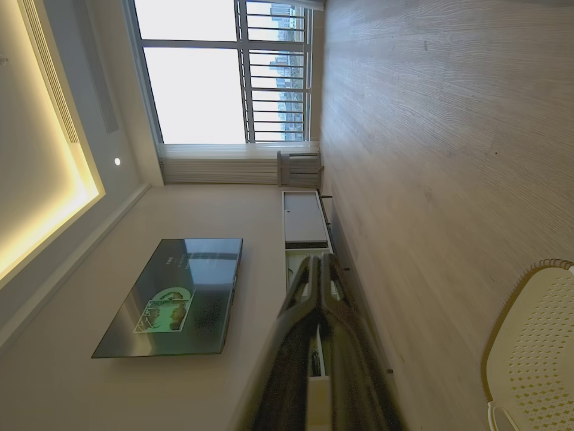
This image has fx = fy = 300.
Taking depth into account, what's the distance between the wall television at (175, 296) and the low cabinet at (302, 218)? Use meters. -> Around 1.10 meters.
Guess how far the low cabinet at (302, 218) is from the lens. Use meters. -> Around 2.47 meters.
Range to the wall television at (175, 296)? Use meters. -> Around 2.20 meters.
